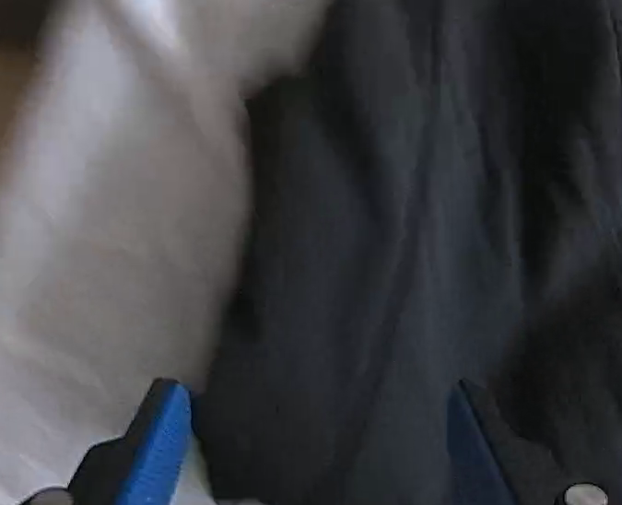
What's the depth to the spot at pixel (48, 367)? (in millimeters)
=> 246 mm
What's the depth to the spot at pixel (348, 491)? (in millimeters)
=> 205 mm
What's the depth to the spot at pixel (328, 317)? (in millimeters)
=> 229 mm
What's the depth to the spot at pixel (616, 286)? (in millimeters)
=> 235 mm
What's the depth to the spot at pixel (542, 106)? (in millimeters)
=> 279 mm
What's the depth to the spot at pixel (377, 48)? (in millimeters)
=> 285 mm
